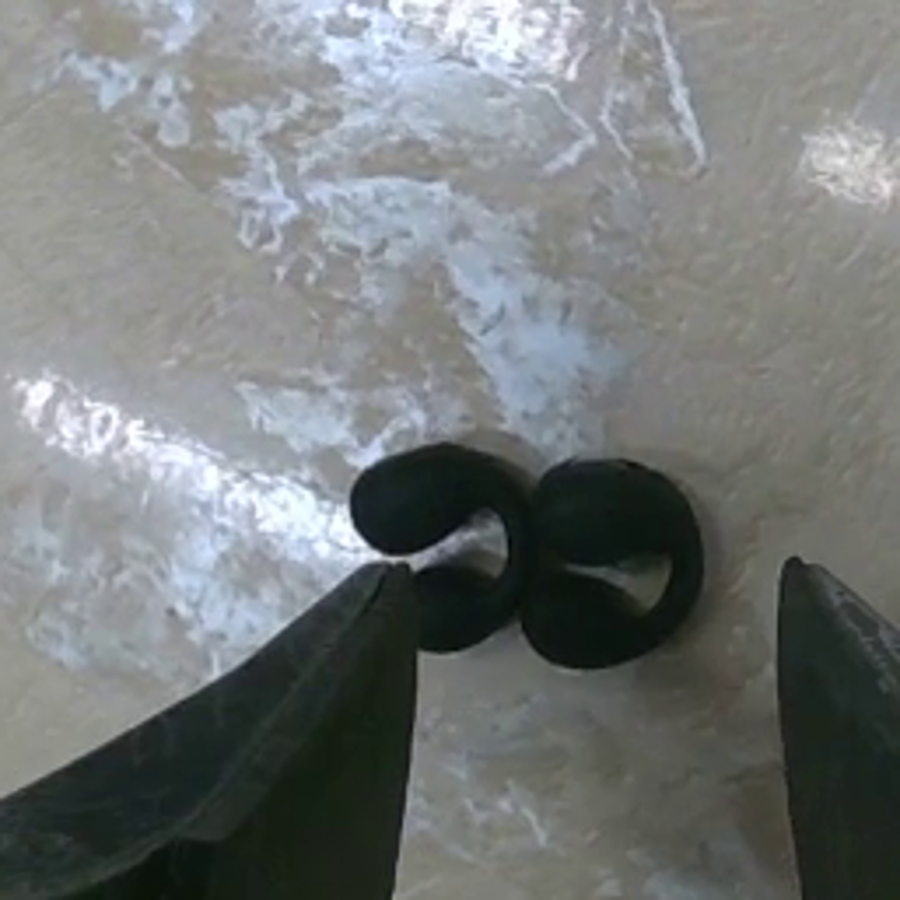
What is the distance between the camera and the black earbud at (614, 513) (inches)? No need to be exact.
7 in from the camera.
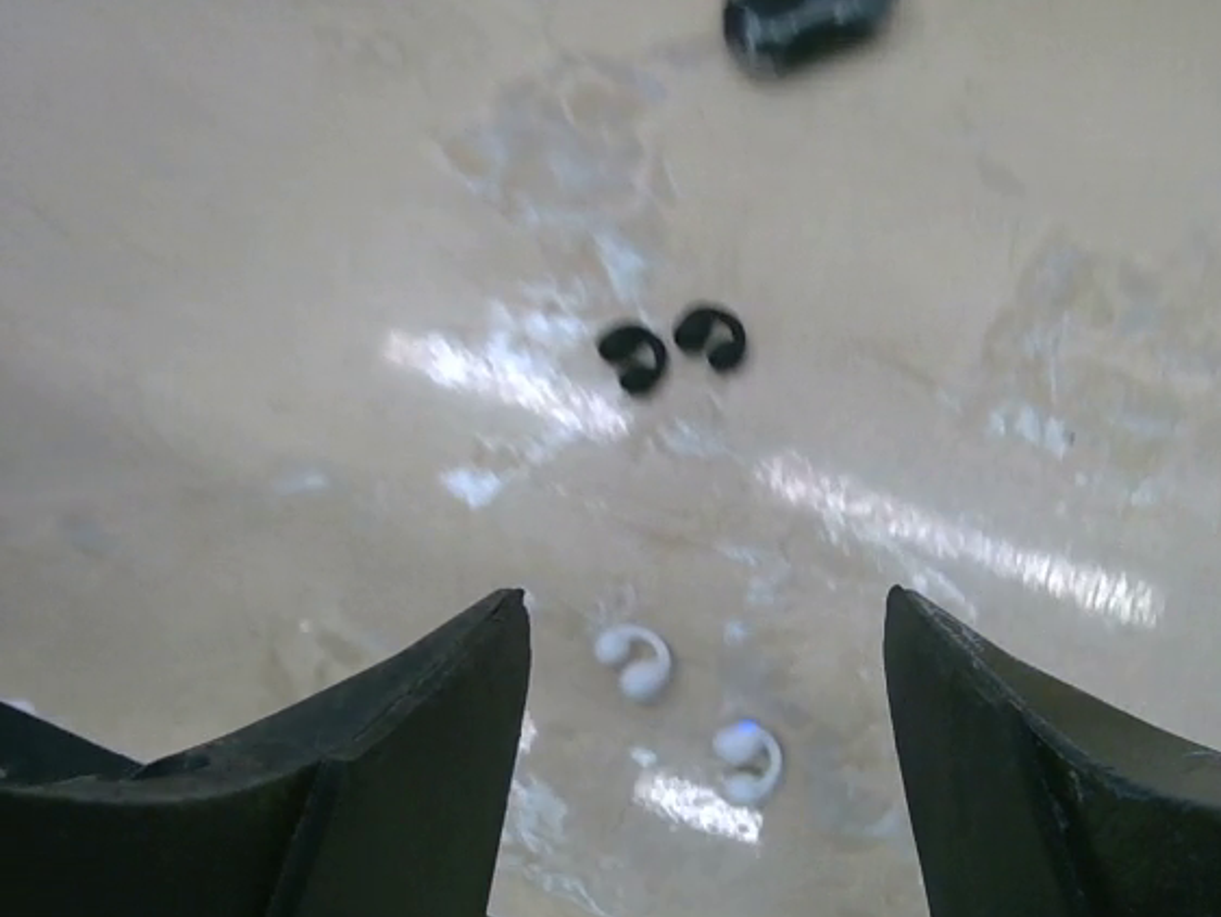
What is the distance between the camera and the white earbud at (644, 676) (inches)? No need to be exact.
11 in from the camera.
